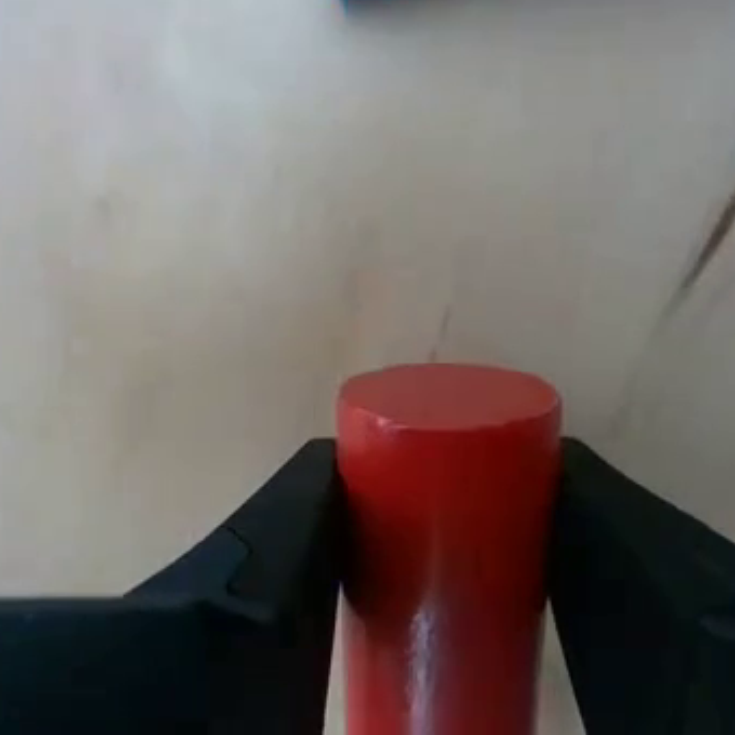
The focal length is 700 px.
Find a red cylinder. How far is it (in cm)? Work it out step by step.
Position in the image: (446, 424)
Endpoints: (353, 549), (543, 549)
Apparent span = 543 − 353 = 190 px
Real span ≈ 2.4 cm
Distance from the camera = focal length × real span ÷ apparent span = 700 × 2.4 ÷ 190 = 8.8 cm
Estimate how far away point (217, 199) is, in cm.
11.6
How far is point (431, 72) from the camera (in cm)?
11.2
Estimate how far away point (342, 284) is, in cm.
12.0
